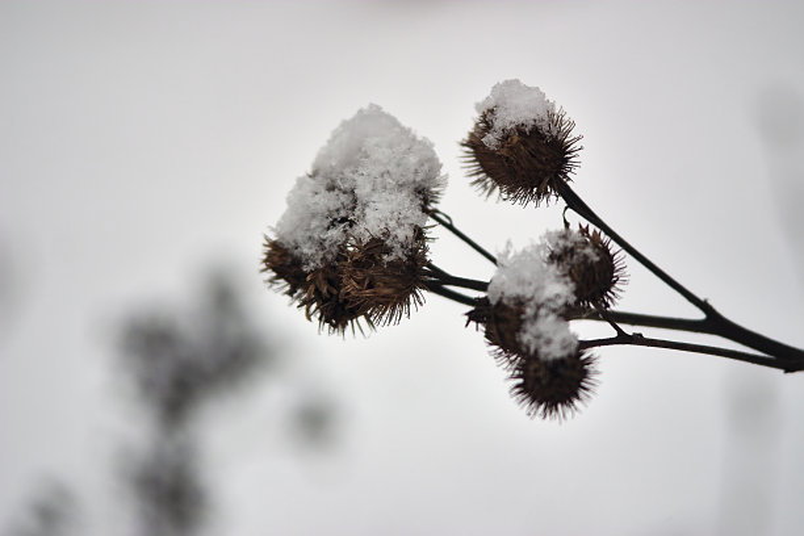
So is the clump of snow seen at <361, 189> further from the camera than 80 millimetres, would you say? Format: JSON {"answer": true}
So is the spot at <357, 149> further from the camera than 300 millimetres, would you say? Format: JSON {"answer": false}
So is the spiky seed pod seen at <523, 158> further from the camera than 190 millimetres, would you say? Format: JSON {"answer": false}
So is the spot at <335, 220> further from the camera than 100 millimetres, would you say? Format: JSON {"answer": true}
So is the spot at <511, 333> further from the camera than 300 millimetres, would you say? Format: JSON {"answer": false}
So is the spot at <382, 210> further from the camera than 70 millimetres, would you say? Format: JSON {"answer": true}
